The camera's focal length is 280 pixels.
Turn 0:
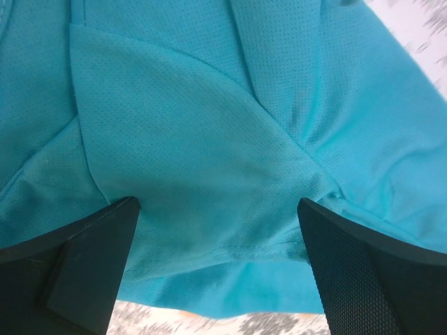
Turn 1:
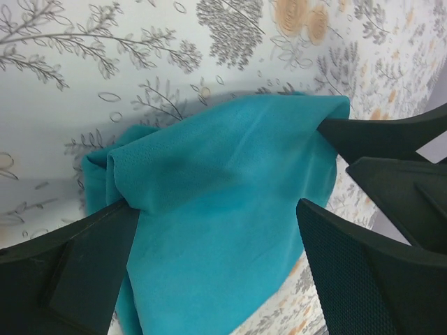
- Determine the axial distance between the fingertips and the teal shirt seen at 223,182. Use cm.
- About 2.2cm, forward only.
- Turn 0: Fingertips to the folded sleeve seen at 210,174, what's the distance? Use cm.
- 1.7cm, roughly.
